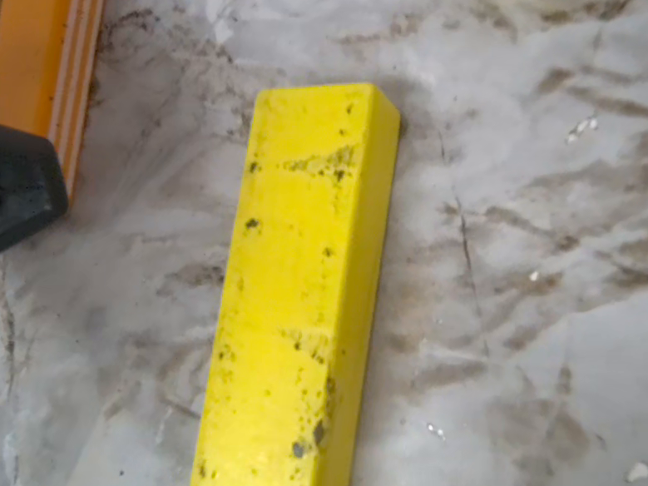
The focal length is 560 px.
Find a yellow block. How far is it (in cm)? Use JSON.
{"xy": [270, 480], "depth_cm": 10.5}
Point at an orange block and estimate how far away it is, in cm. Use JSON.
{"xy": [48, 26], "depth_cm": 15.8}
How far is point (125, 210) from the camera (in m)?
0.154
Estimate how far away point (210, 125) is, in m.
0.146
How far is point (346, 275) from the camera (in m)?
0.106
